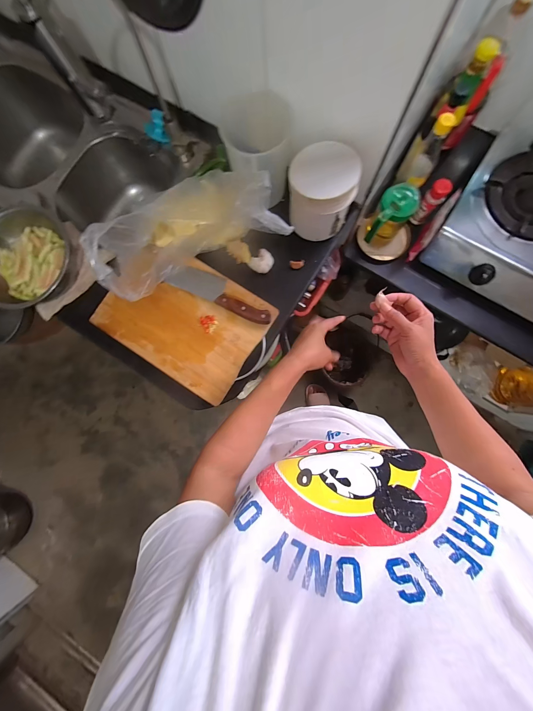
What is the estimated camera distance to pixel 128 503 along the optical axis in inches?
57.52

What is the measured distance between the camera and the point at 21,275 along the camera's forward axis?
0.57m

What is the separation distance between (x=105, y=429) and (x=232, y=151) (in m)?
1.41

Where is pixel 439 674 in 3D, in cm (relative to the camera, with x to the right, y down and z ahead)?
(8.2, 15.2, 12.5)

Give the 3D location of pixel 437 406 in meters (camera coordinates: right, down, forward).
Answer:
(0.248, 0.073, 0.382)

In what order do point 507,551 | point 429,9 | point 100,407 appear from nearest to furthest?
point 507,551 → point 429,9 → point 100,407

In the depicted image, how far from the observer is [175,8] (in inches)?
18.42

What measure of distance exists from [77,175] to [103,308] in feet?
1.23

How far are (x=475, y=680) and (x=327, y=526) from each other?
0.09 m

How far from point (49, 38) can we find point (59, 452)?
5.062 ft

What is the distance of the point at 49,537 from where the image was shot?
56.43 inches

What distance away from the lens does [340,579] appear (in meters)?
0.17

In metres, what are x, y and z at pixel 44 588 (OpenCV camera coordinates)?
(-1.184, 1.242, 1.410)

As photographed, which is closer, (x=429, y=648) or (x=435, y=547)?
(x=429, y=648)

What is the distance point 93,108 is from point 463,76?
848 millimetres

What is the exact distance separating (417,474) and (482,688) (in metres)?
0.12

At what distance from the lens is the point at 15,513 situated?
1390mm

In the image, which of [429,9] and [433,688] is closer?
[433,688]

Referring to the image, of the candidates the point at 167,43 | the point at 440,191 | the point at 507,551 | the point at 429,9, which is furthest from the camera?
the point at 440,191

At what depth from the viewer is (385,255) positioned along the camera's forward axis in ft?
2.51

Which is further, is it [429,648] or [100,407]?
[100,407]

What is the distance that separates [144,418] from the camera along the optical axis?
1422mm

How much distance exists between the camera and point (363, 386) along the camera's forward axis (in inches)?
53.90
